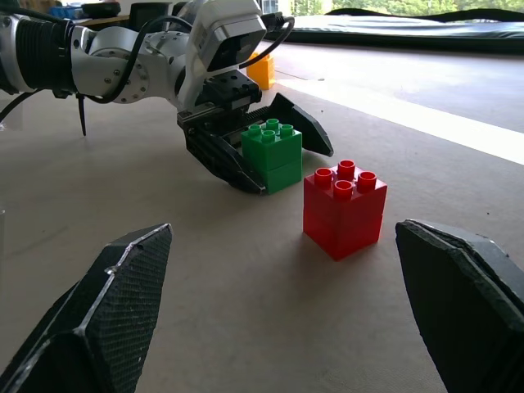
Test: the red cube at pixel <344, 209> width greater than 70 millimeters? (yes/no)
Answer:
No.
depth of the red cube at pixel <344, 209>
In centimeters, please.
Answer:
15.7
